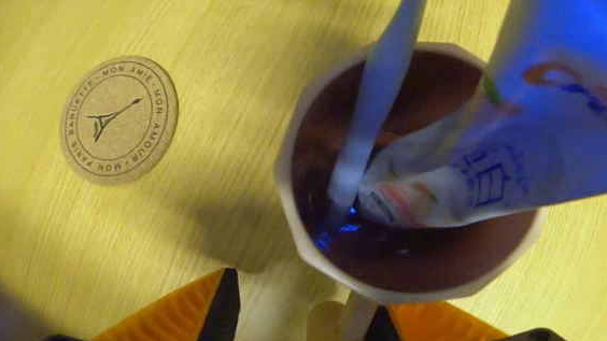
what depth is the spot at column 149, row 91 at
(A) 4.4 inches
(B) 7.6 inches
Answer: (B)
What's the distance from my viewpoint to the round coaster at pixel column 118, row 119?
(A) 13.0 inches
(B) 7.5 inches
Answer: (B)
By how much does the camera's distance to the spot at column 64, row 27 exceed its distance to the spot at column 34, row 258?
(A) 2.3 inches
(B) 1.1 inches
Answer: (B)
